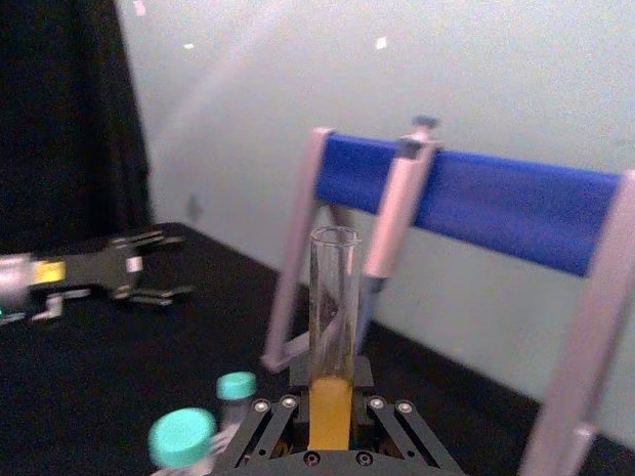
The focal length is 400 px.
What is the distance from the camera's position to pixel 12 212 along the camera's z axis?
857 millimetres

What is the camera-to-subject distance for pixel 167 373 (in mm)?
458

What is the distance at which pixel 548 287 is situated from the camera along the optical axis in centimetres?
40.4

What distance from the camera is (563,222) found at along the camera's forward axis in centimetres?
26.9

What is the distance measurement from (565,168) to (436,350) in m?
0.308

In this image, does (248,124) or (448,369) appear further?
(248,124)

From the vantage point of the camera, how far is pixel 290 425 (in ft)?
0.417

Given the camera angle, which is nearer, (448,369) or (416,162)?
(416,162)

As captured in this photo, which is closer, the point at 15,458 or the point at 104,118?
the point at 15,458

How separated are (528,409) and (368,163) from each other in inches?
12.16

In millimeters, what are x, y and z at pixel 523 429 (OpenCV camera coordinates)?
(204, 190, 398)

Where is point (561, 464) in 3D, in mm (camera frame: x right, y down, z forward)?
(165, 153, 271)

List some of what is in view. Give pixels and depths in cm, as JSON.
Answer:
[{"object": "test tube", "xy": [333, 303], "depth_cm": 12.6}]

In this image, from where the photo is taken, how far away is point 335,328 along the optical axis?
0.129 meters

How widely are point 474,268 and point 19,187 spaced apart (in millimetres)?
924

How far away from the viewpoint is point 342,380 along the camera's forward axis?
0.446ft

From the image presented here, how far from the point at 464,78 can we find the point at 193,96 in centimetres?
54.3

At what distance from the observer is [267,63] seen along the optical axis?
1.988 ft
